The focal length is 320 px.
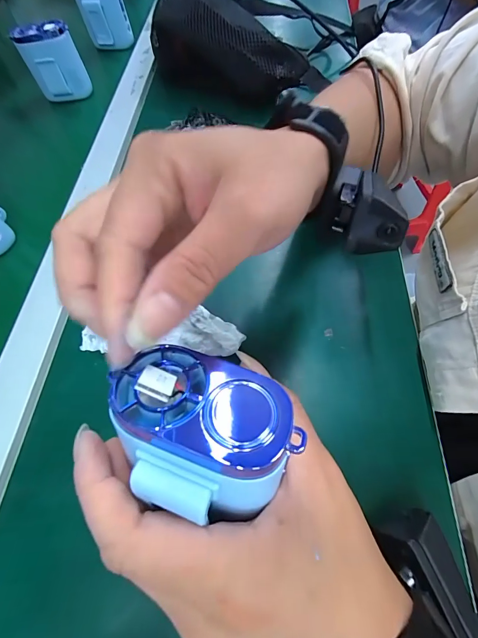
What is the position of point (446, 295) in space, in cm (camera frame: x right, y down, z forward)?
(13.1, -1.7, 20.4)

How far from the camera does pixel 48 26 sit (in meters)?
0.365

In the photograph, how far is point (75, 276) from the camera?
13.1 cm

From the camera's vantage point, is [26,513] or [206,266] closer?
[206,266]

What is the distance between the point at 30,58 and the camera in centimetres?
38.2

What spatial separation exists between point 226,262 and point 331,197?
0.290 feet

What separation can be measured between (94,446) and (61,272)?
0.069m

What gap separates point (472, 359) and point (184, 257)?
17.8cm

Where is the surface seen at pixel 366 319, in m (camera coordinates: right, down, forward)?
(0.103, -0.002, 0.262)

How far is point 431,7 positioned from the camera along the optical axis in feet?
1.993

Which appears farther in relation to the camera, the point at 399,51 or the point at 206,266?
the point at 399,51

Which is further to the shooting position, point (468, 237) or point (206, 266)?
point (468, 237)

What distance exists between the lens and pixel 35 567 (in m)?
0.226

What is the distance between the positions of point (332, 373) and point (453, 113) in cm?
20.4

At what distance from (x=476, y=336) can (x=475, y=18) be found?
0.219 meters

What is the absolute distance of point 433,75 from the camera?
21.4cm

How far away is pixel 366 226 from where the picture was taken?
0.531ft

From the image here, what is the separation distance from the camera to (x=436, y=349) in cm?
21.7

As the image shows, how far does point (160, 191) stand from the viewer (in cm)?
11.7

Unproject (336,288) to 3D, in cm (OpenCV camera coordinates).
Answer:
(7.9, -2.7, 26.1)

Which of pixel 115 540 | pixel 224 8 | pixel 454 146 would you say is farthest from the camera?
pixel 224 8

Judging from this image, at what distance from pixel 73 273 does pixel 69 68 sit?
0.444 meters

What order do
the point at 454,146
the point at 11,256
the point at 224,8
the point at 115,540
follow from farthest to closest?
the point at 224,8 → the point at 11,256 → the point at 454,146 → the point at 115,540
